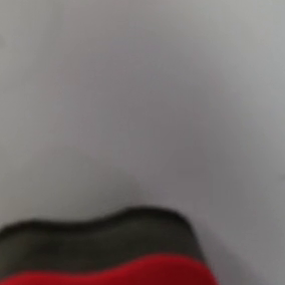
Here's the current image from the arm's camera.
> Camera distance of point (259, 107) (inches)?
Point (259, 107) sits about 3.7 inches away.
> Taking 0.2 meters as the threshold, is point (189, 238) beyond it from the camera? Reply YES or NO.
NO
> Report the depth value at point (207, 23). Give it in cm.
8.2 centimeters.
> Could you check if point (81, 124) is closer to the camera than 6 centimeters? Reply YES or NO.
NO
